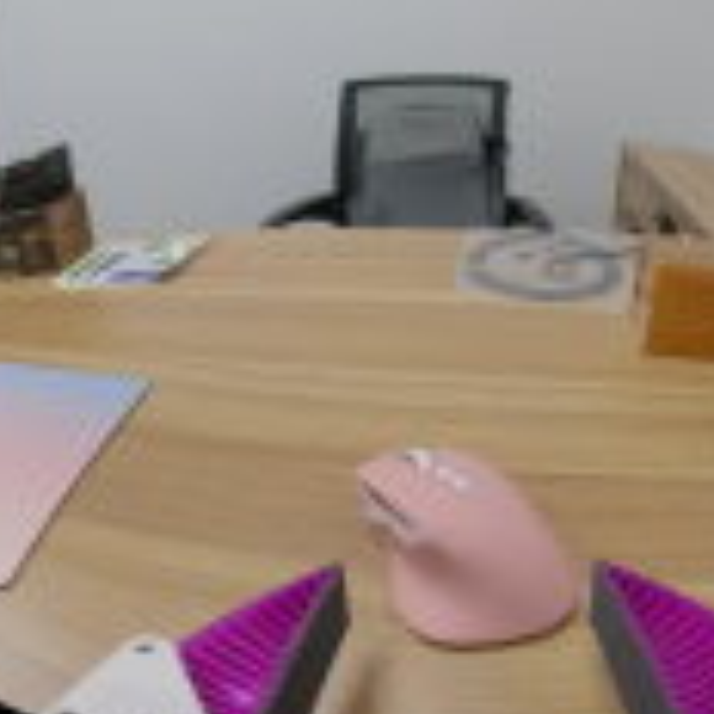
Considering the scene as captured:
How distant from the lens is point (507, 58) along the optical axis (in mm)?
1430

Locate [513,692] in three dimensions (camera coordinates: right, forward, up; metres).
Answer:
(0.057, 0.179, -0.135)

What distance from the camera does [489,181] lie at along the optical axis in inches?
43.56

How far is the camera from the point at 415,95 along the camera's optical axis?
4.044 ft

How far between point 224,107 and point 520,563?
1.89 meters

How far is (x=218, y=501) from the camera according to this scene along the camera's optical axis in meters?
0.29

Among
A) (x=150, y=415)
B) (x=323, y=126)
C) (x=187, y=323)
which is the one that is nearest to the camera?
(x=150, y=415)

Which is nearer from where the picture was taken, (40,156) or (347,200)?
(40,156)

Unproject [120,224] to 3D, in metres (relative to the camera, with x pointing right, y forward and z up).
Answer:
(-1.027, 2.084, 0.549)

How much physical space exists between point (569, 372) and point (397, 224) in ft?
2.72

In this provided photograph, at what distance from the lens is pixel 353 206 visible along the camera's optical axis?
119.2 centimetres

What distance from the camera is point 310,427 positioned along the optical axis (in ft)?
1.11

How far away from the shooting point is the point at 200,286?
555 millimetres

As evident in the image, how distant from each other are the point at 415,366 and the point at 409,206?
2.674 feet

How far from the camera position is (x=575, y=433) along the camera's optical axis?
12.08 inches

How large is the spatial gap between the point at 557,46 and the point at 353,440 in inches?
61.26

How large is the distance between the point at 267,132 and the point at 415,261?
1425 mm

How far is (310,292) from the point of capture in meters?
0.51

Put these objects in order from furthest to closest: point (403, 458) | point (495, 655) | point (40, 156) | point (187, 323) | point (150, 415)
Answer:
point (40, 156), point (187, 323), point (150, 415), point (403, 458), point (495, 655)

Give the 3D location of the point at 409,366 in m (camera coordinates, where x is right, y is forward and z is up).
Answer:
(0.037, 0.388, -0.007)

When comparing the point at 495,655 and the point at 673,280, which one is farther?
the point at 673,280

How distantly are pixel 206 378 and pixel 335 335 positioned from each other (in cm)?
10.9
